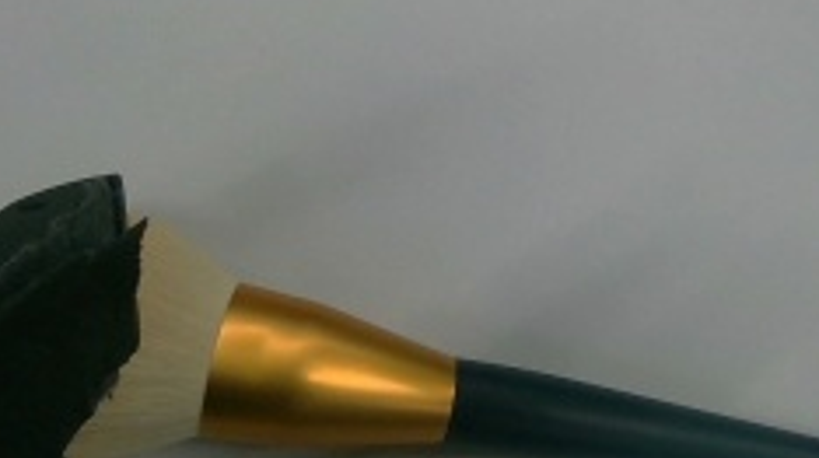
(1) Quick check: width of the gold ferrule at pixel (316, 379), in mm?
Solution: 25 mm
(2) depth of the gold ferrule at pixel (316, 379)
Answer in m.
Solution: 0.147 m
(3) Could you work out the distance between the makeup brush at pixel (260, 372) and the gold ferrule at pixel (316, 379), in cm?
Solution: 1.1 cm
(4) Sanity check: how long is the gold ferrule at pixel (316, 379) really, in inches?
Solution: 1.9 in
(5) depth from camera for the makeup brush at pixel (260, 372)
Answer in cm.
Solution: 14.5 cm
